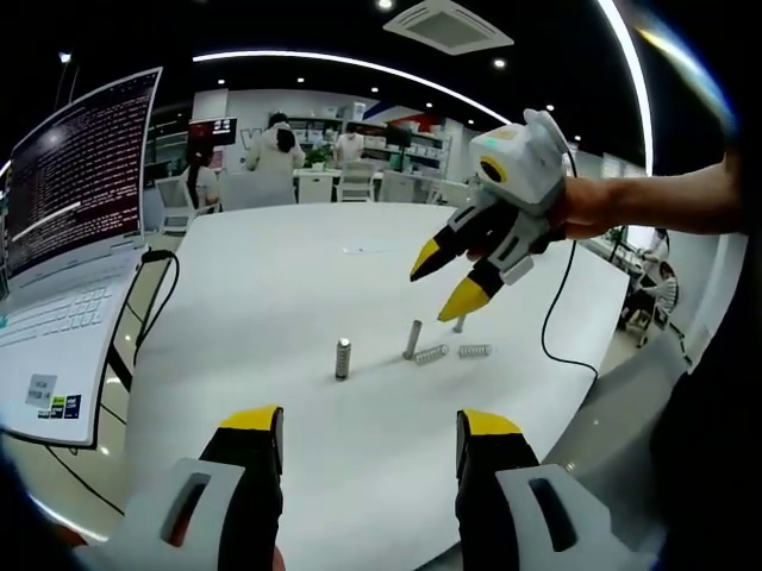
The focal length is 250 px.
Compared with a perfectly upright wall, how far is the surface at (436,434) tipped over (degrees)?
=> 90
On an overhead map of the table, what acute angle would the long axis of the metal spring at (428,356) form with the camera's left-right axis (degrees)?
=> 21
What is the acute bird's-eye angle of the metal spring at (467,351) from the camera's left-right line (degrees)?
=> 8
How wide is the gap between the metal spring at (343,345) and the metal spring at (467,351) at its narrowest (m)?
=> 0.163
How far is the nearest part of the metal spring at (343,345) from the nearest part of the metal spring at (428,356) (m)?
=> 0.094
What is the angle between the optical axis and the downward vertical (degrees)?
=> 61
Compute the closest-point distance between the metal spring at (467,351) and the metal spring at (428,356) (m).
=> 0.015
